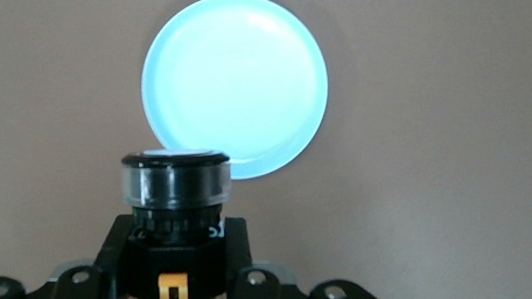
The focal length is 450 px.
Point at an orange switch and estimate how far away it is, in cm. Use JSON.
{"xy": [176, 204], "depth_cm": 13.4}
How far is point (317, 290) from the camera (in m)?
0.112
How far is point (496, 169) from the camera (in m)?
0.445
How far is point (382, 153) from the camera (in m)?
0.458
